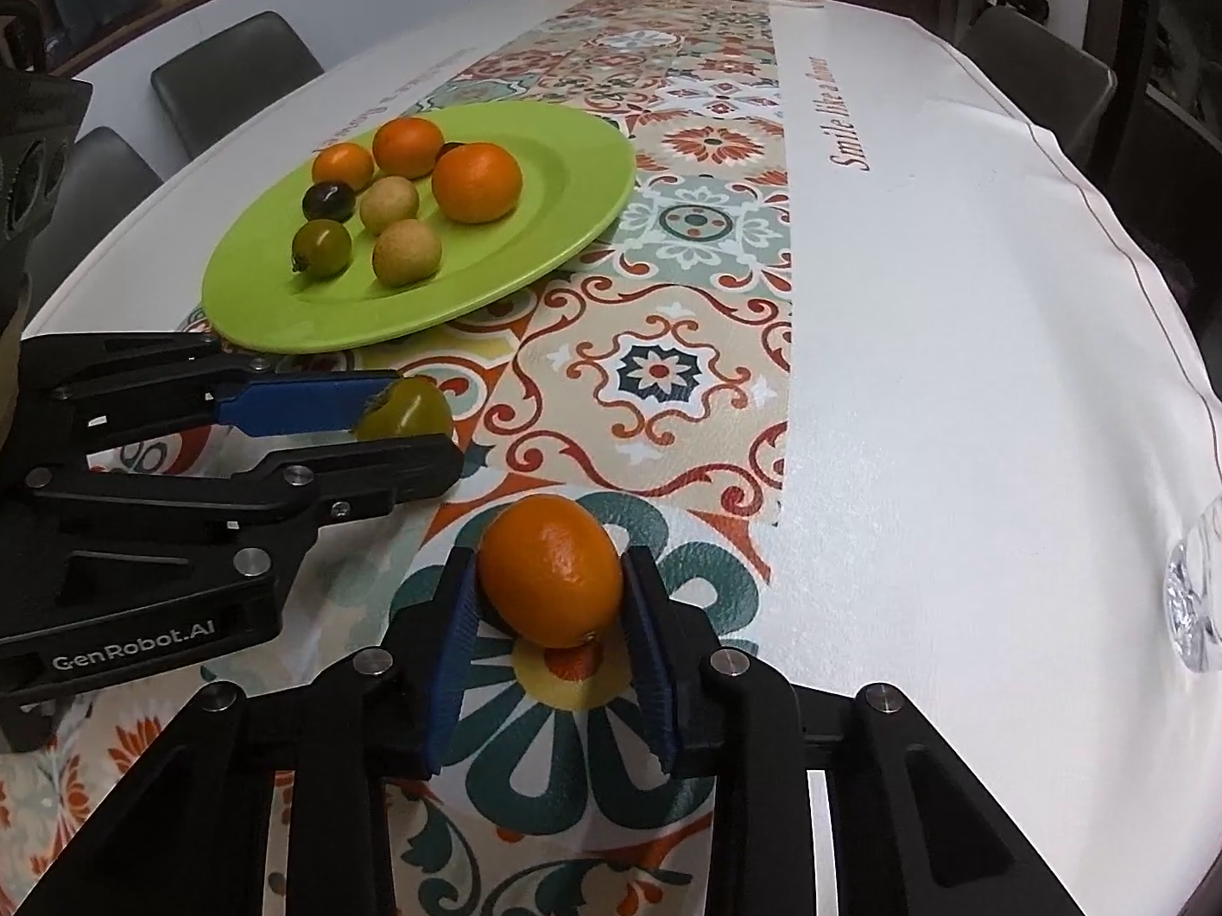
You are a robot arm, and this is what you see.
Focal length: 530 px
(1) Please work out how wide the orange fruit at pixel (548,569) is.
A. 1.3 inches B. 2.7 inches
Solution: A.
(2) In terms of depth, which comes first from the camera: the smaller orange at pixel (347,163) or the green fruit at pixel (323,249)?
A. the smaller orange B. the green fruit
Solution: B.
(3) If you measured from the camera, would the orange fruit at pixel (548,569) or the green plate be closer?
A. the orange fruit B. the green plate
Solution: A.
